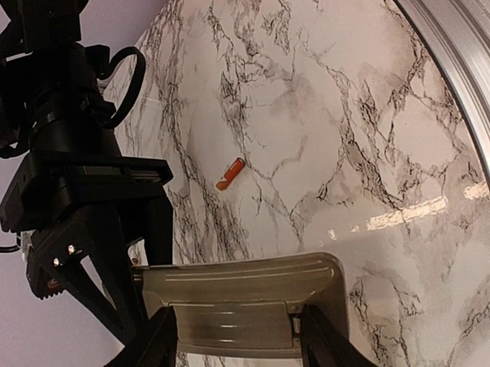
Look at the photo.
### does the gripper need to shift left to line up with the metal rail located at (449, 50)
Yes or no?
no

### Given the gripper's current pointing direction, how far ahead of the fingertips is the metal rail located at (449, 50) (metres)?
0.109 metres

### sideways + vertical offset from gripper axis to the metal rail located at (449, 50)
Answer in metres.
0.159 metres to the right, 0.114 metres up

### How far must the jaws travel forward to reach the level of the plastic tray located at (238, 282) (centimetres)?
1.5 centimetres

